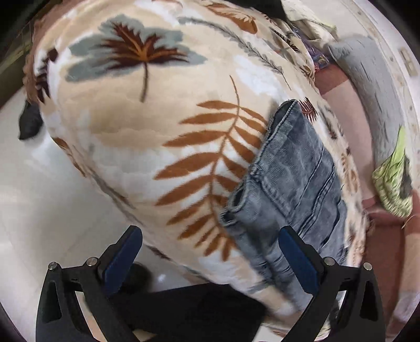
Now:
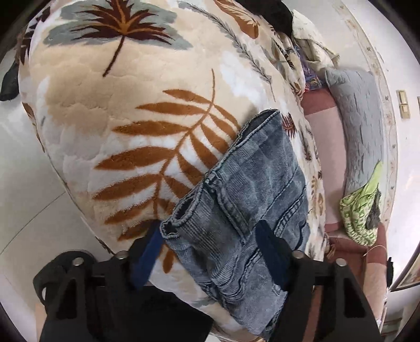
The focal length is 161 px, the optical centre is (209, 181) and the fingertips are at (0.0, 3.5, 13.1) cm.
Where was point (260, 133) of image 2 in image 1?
[285, 124]
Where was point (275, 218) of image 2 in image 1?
[313, 197]
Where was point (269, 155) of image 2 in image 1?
[297, 142]
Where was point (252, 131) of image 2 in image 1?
[278, 124]
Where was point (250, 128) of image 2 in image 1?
[276, 121]
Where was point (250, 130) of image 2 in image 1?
[276, 123]
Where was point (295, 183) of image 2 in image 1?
[324, 163]
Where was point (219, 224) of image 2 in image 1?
[268, 206]
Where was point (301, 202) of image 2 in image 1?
[333, 180]
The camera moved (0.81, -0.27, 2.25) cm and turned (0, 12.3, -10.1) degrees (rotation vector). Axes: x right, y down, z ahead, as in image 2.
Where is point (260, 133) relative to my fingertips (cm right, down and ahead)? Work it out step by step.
In image 1: (285, 124)
Lens distortion: too large to triangulate
Depth by eye ≈ 14.0 cm
Right of the camera ≈ 4.8 cm
Down from the camera ≈ -4.4 cm
From the fingertips = (right, down, depth) − fingertips = (4.8, -4.4, 14.0) − (0.0, 3.5, 13.1) = (4.8, -7.9, 0.9) cm
If I closed now, would that point be between the fingertips? no
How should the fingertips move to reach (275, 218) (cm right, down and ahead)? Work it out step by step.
In image 1: (313, 197)
Lens distortion: too large to triangulate
Depth by eye ≈ 15.0 cm
Right of the camera ≈ 6.7 cm
Down from the camera ≈ 3.8 cm
From the fingertips = (right, down, depth) − fingertips = (6.7, 3.8, 15.0) − (0.0, 3.5, 13.1) = (6.7, 0.3, 1.9) cm
If I closed now, would that point be between the fingertips? no
